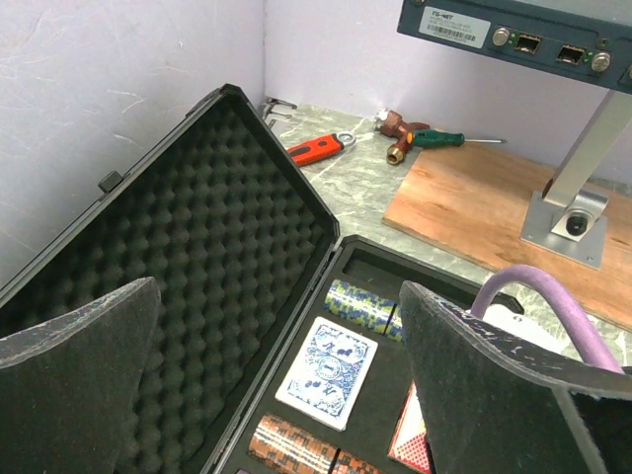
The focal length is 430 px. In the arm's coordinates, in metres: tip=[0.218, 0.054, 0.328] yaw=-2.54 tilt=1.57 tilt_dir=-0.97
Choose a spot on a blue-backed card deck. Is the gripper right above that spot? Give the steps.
Blue-backed card deck: pixel (321, 385)
Where the gripper would land: (272, 456)
Offset right in the image ≈ 0.042 m
Offset up in the image ≈ 0.061 m
Image right, in the arm's axes = (cos(yaw), sin(yaw)) = (cos(-2.54), sin(-2.54)) = (-0.824, -0.566)
Image up, in the arm's axes = (-sin(yaw), cos(yaw)) = (0.566, -0.824)
Move = offset right · image right + offset up · image up = 0.042 · (-0.824, -0.566) + 0.061 · (0.566, -0.824) = (0.000, -0.074) m
New position = tip + move = (0.218, 0.054) + (0.000, -0.074) = (0.218, -0.020) m
Distance to move = √(0.000² + (-0.074)²) = 0.074 m
Lined up (within 0.02 m)? 0.074 ≥ 0.02, so no
